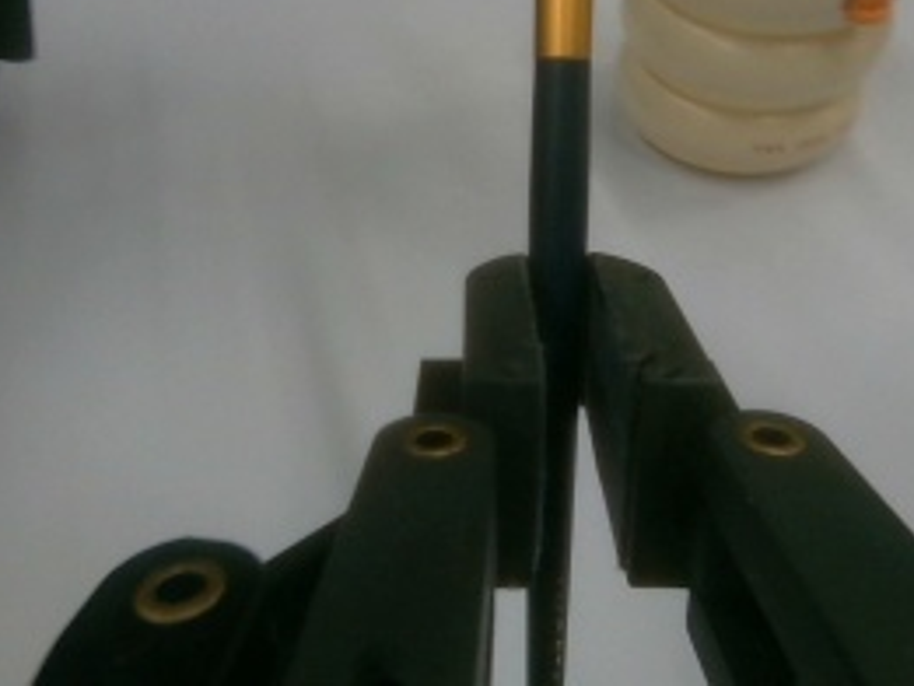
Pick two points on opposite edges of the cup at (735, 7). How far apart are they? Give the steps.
Actual span ≈ 9.5 cm
Opposite edges: (624, 1), (890, 17)
Span in pixels = sqrt((890 - 624)^2 + (17 - 1)^2) = 266 px
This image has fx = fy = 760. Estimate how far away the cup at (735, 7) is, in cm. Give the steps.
Depth = focal length * actual span / span in pixels = 760 * 9.5 / 266 = 27.1 cm
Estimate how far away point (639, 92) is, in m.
0.313
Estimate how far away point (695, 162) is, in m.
0.308
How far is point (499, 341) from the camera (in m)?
0.076
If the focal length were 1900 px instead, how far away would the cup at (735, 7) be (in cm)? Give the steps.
Depth = focal length * actual span / span in pixels = 1900 * 9.5 / 266 = 67.9 cm
